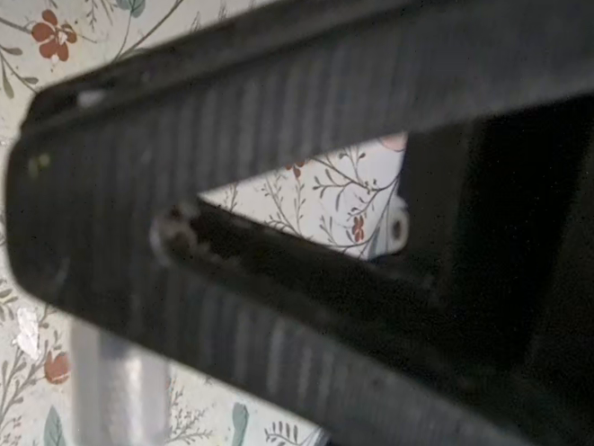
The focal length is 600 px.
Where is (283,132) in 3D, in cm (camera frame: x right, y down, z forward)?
(-0.2, -0.7, 5.3)

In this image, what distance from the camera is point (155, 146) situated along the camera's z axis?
51 millimetres

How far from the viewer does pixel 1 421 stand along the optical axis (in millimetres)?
188

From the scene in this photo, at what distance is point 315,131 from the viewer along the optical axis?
53 mm

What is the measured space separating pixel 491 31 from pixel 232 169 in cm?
2.2

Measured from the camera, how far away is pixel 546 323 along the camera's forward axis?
0.249ft

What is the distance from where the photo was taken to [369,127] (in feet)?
0.177

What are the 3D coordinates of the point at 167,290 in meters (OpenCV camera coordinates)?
(-0.012, 0.006, 0.055)

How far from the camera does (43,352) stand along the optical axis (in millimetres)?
204

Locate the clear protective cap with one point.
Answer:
(116, 391)

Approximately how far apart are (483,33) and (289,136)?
0.62 inches

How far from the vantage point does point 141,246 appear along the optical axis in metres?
0.054

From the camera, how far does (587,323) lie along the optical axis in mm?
72
